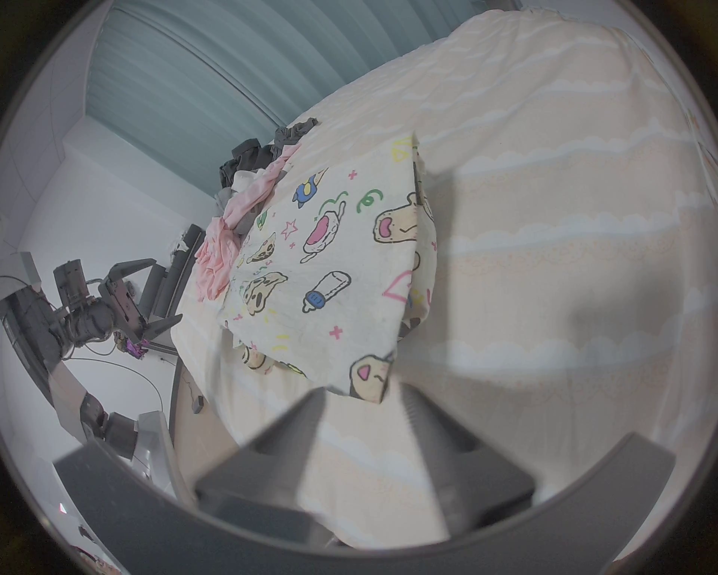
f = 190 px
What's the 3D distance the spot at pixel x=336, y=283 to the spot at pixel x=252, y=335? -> 91 mm
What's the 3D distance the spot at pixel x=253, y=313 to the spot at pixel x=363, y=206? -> 135 mm
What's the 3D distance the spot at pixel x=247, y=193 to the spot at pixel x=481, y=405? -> 536 mm
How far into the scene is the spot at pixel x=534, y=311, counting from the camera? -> 83 mm
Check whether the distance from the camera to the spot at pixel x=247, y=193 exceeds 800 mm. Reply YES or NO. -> NO
